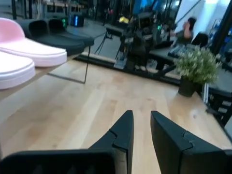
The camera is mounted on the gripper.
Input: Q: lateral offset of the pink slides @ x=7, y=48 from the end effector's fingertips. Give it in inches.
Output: left 9.1in
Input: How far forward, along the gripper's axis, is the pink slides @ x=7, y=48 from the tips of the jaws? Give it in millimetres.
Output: about 194mm
